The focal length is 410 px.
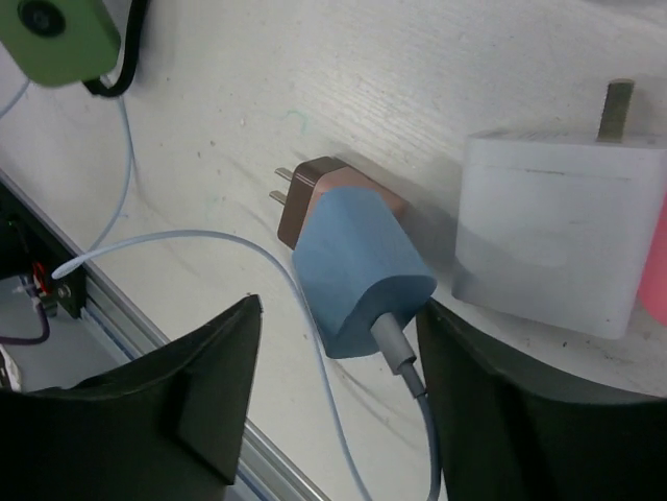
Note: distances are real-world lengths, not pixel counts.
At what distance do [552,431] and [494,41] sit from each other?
0.426ft

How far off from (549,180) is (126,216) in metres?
0.302

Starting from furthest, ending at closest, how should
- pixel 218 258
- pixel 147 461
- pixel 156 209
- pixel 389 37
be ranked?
pixel 156 209 → pixel 218 258 → pixel 389 37 → pixel 147 461

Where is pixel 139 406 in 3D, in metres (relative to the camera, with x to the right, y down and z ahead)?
(-0.029, 0.022, 0.059)

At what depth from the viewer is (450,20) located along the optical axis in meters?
0.142

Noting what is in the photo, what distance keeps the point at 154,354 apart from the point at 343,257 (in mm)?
60

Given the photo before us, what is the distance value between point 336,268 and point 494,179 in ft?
0.182

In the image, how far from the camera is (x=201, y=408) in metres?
0.084

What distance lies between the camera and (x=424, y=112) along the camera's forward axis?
0.520 ft

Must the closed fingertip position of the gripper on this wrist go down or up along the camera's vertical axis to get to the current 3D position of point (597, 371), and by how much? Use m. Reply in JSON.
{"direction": "down", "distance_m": 0.025}

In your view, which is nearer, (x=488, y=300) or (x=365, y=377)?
(x=488, y=300)

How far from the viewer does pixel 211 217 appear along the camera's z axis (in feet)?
0.841

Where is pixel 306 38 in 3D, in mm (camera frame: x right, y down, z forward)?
(-15, -95, 176)

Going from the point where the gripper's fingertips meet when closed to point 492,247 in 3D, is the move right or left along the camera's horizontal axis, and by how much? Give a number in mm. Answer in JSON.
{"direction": "right", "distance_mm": 49}

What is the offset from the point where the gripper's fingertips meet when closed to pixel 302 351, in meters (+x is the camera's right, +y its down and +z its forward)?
(-0.022, 0.039, 0.099)

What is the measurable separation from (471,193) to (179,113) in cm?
18.7

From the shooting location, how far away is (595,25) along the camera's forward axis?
12.1 cm

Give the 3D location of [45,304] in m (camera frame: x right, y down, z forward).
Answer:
(-0.346, 0.055, 0.472)

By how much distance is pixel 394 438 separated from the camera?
0.229 metres

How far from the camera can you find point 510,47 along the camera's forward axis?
5.32 inches

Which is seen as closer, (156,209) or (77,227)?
(156,209)

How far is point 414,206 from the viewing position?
0.174 metres

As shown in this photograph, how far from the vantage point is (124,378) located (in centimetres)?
7.6

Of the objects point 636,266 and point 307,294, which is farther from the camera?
point 307,294

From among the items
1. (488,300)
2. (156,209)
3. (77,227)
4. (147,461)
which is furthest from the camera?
(77,227)

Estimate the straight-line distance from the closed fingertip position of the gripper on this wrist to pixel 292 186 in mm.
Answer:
57

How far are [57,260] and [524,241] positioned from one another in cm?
42.9
